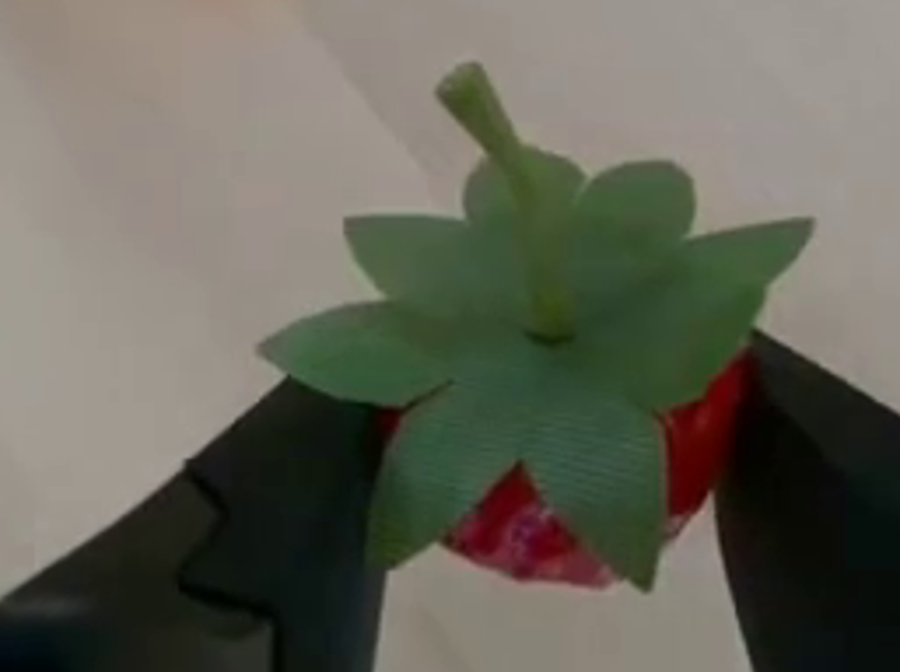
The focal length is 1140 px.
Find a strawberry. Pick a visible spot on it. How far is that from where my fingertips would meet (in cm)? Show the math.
Where the fingertips would meet: pixel (559, 381), depth ~ 10.9 cm
Strawberry: pixel (544, 348), depth ~ 9.3 cm
Ahead = object depth - fingertip depth = 9.3 - 10.9 = -1.6 cm
Right of the fingertips ~ -0.3 cm
Down from the fingertips ~ -0.5 cm
Distance = sqrt(ahead**2 + right**2 + down**2) = sqrt((-1.6)**2 + (-0.3)**2 + (-0.5)**2) = 1.7 cm
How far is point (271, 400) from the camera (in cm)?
8.8
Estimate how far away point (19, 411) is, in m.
0.210
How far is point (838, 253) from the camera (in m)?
0.192
